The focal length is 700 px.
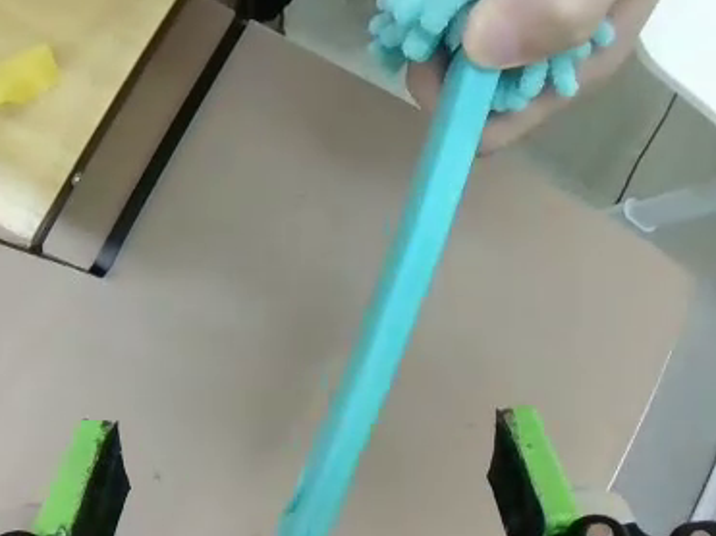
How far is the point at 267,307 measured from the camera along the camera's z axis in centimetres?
45.3

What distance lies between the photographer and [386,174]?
1.549 feet

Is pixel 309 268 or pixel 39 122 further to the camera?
pixel 309 268

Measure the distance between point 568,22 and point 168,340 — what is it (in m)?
0.356

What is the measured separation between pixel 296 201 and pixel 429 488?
218 millimetres

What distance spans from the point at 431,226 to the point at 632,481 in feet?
4.961

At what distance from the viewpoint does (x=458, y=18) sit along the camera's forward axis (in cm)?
15.9

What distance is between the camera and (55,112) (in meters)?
0.281

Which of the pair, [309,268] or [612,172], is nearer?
[309,268]

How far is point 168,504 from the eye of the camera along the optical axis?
0.435m

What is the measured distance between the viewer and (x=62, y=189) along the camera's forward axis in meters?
0.282

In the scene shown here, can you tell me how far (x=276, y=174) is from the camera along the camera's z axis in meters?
0.459

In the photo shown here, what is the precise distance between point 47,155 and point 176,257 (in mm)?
172

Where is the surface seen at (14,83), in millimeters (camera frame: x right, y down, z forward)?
(-153, -82, 277)

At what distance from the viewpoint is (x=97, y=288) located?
43.4 centimetres

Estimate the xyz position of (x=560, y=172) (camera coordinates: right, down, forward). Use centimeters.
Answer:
(44.6, -20.2, 146.7)

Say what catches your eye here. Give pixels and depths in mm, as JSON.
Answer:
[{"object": "teal duster", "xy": [406, 282], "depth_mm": 171}]

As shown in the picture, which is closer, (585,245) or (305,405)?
(305,405)
